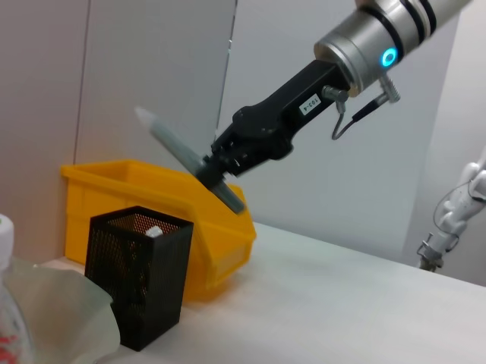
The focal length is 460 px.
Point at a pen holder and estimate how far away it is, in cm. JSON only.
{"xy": [135, 283], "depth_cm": 41.2}
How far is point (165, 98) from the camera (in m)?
0.74
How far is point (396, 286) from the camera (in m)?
0.71
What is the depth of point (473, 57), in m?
2.40
